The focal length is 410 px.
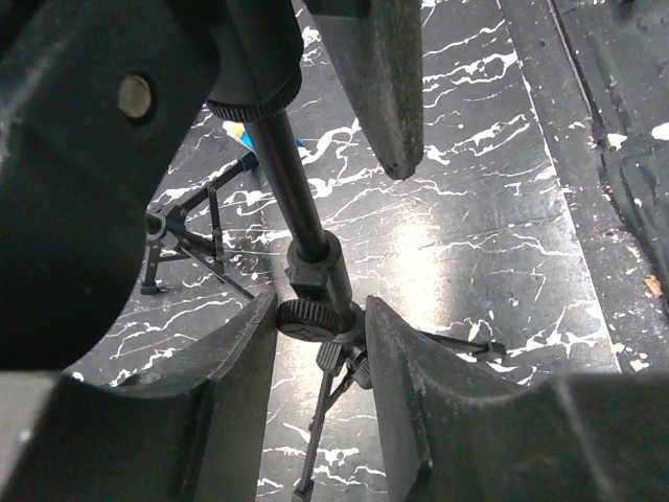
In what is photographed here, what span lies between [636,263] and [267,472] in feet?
0.995

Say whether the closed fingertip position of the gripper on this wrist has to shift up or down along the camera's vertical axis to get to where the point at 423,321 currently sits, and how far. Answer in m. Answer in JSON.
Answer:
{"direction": "down", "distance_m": 0.031}

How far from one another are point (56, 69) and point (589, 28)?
38.1 cm

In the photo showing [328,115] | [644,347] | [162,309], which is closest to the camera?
[644,347]

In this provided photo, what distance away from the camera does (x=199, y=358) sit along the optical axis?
0.282 ft

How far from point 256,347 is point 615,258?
0.864ft

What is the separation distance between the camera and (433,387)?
6.8cm

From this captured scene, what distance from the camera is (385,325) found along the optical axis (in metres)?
0.110

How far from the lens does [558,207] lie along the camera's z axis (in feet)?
0.923

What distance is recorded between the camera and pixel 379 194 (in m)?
0.344

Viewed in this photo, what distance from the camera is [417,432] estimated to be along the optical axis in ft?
0.224

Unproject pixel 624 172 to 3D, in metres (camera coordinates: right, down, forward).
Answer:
(0.201, -0.056, 0.273)

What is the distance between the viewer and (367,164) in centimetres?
35.7

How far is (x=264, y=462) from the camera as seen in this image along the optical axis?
1.065ft

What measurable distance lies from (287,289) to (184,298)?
4.72 inches

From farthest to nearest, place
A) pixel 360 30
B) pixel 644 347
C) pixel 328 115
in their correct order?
pixel 328 115 → pixel 644 347 → pixel 360 30

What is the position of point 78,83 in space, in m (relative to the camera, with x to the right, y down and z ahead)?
(-0.027, -0.019, 0.045)

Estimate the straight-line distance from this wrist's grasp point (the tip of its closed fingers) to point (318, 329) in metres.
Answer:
0.014

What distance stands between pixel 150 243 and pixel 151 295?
0.392 ft

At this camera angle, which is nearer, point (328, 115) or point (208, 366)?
point (208, 366)

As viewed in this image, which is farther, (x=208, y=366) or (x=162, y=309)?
(x=162, y=309)

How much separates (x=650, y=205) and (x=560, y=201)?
5.2 centimetres

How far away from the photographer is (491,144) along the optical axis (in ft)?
1.028

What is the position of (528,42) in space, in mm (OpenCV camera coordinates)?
(162, -170, 325)

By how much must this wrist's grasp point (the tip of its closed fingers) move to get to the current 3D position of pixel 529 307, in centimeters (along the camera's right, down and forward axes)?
(13.8, 1.8, 12.3)

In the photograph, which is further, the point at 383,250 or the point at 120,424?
the point at 383,250

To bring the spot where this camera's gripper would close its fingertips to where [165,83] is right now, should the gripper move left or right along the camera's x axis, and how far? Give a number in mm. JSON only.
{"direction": "left", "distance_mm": 20}
